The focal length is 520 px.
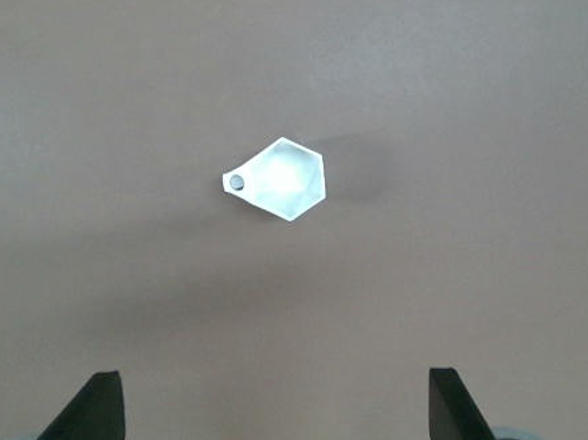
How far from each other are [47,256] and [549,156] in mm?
636

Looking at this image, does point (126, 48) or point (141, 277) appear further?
point (141, 277)

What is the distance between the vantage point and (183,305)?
675 millimetres

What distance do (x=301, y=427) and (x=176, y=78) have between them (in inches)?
18.68

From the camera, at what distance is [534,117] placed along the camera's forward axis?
60.3cm

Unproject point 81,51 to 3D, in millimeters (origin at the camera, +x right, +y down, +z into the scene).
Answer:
(-255, -202, 618)

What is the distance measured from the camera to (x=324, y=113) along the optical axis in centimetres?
61.7

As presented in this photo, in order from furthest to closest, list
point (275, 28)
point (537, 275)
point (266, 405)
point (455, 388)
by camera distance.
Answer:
point (266, 405) > point (537, 275) > point (275, 28) > point (455, 388)

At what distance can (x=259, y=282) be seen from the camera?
26.11 inches

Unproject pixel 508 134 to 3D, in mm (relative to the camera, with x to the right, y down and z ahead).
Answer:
(257, -102, 609)

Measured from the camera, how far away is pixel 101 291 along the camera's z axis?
0.677 m

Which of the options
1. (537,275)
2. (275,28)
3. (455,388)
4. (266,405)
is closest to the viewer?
(455,388)

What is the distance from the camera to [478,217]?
63.1cm

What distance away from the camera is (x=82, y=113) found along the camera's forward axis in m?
0.633

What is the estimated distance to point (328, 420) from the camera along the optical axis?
0.695 metres

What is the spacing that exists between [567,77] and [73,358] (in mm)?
712

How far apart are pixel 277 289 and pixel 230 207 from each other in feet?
0.391

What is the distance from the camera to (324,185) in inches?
23.71

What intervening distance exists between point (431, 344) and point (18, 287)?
535 millimetres

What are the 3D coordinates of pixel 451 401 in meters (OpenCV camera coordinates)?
(0.039, 0.045, 0.131)

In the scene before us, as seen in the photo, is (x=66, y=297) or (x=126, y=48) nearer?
(x=126, y=48)

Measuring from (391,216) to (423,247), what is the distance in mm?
56

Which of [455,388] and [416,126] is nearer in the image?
[455,388]
